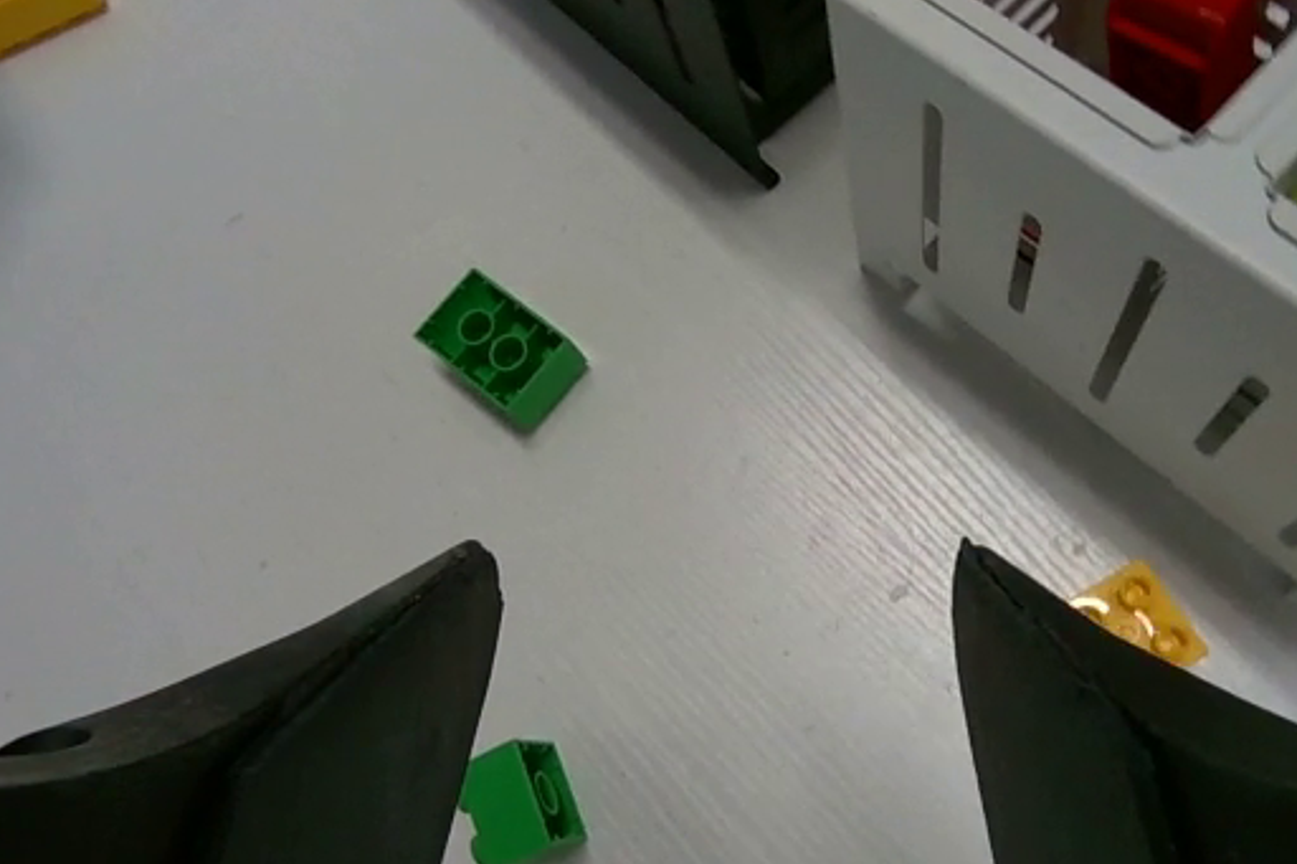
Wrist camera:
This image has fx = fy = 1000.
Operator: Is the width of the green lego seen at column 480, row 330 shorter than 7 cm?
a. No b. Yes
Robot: b.
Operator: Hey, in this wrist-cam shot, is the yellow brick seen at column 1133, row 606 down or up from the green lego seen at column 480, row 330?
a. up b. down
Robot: b.
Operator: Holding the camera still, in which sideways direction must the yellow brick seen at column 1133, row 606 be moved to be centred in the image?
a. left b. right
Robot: a.
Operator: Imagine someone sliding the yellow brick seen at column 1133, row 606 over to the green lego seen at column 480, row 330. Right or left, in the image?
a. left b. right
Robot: a.
